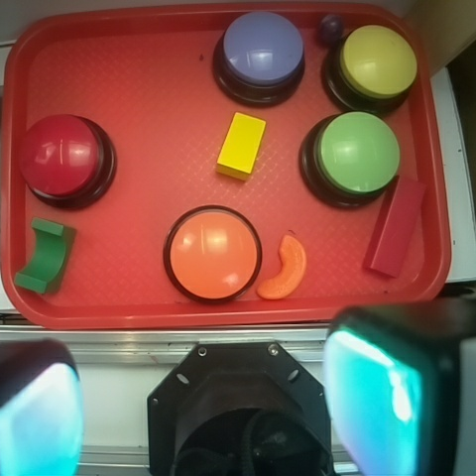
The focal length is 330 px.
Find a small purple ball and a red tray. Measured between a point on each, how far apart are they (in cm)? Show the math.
Small purple ball: at (332, 29), depth ≈ 29.6 cm
Red tray: at (103, 88), depth ≈ 31.0 cm
Difference in the image plane ≈ 22.5 cm
Depth difference = 31.0 - 29.6 = 1.4 cm
Straight-line distance = √(difference in the image plane² + depth difference²) = √(22.5² + 1.4²) = 22.5 cm
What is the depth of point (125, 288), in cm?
29.5
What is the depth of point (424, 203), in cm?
30.0
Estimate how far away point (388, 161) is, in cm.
27.4
